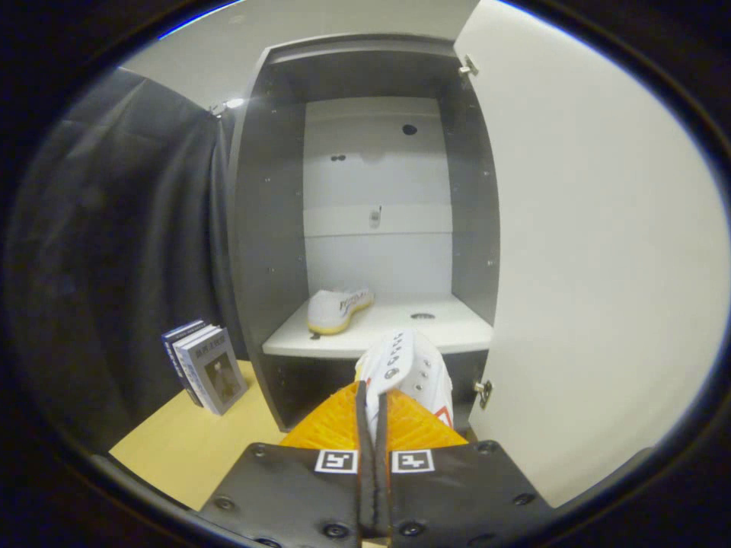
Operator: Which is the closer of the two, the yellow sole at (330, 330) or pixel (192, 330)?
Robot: That would be the yellow sole at (330, 330).
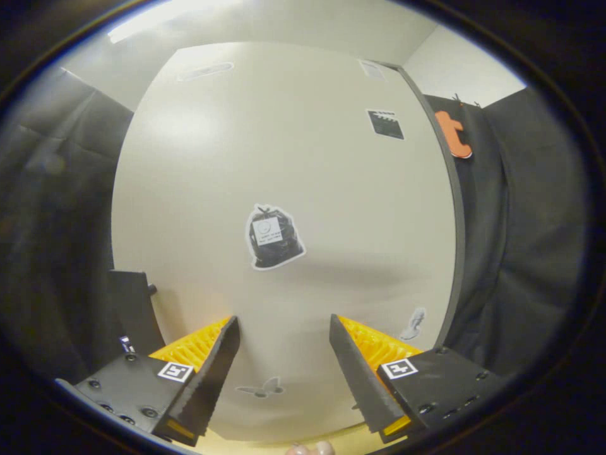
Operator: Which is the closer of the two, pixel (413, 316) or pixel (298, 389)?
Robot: That would be pixel (298, 389).
